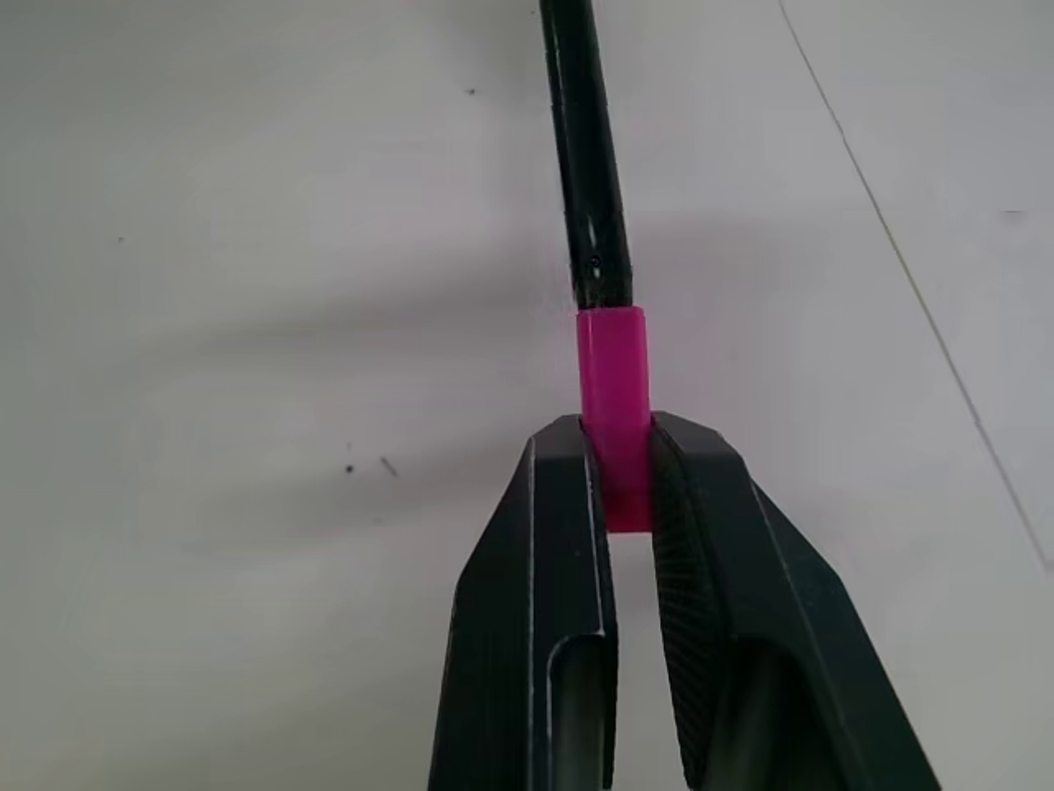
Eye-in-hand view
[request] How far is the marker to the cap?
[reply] 3.3 cm
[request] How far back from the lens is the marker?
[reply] 9.4 cm
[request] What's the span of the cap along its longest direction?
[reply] 3.1 cm
